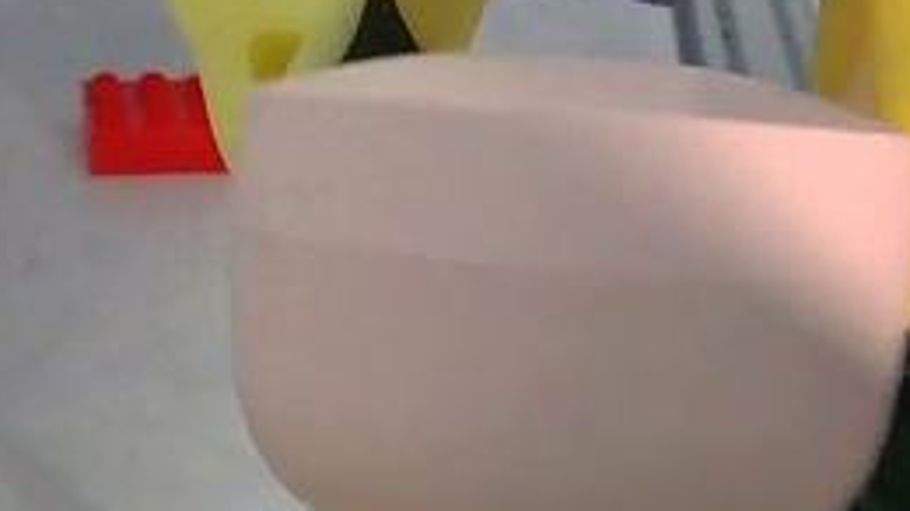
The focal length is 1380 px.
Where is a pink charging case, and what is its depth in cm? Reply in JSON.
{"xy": [572, 316], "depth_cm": 6.4}
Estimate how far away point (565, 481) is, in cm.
6.8
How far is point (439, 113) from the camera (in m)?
0.063
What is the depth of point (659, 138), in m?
0.062
